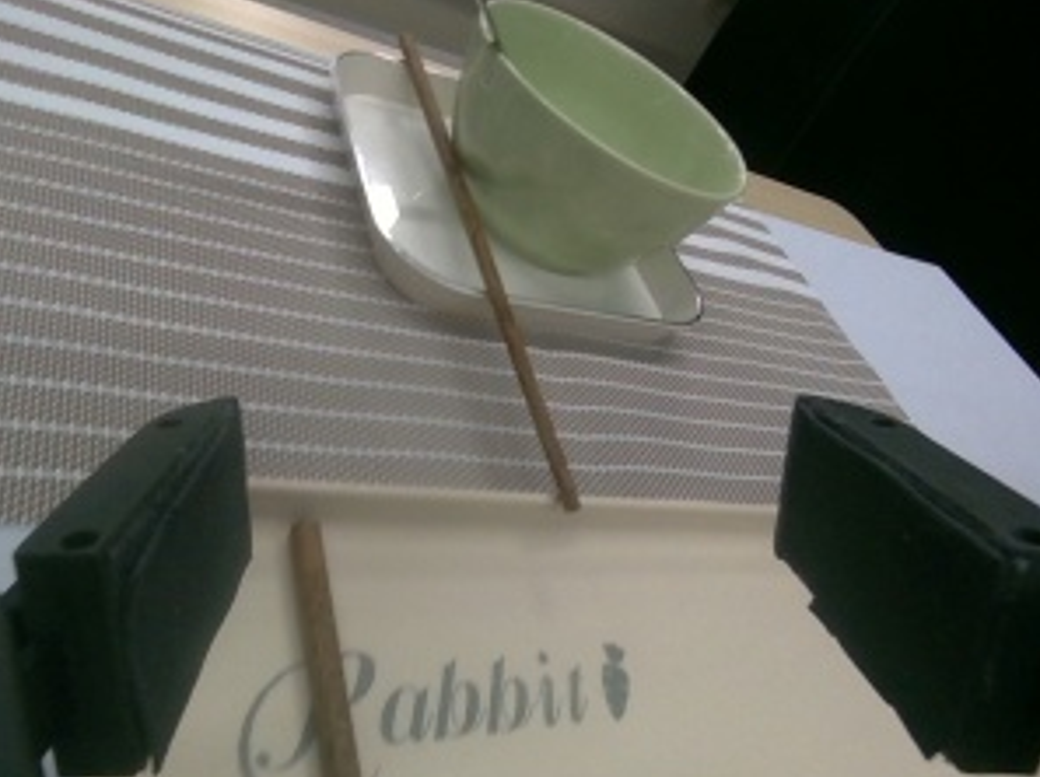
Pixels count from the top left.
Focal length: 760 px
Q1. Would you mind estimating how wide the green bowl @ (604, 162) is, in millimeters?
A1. 101 mm

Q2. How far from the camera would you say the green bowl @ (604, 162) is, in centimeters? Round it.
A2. 25 cm

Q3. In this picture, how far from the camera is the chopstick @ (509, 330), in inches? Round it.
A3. 10 in

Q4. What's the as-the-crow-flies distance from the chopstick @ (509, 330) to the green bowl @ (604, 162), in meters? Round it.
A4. 0.07 m

